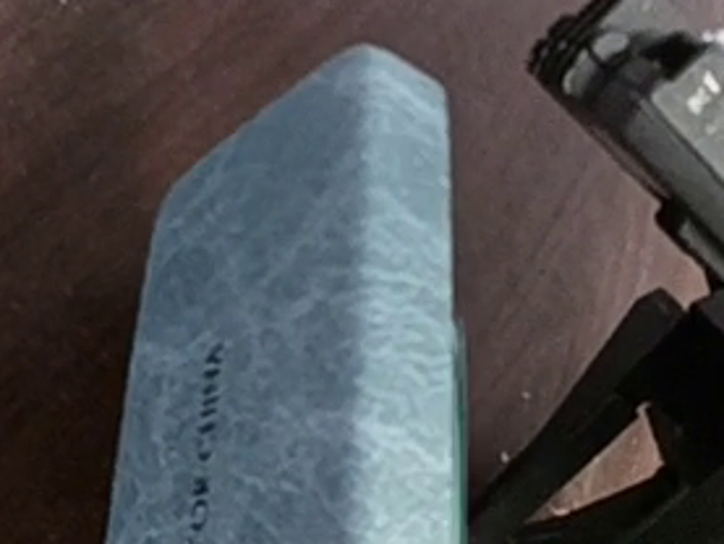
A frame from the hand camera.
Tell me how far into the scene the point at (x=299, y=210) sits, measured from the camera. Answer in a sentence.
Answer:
The depth is 13.1 centimeters.
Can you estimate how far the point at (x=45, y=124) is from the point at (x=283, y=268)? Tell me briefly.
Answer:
Estimated: 9.4 centimeters.
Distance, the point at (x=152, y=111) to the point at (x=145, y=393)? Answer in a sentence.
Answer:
I get 9.2 centimeters.
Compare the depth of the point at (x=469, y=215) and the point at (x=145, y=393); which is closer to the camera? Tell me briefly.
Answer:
Looks like the point at (x=145, y=393).
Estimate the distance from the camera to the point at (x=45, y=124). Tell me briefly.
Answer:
19.0 centimeters from the camera.
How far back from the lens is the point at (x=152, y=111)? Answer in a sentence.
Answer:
Its depth is about 21.0 centimeters.
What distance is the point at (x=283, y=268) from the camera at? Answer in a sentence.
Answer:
Its depth is about 12.7 centimeters.
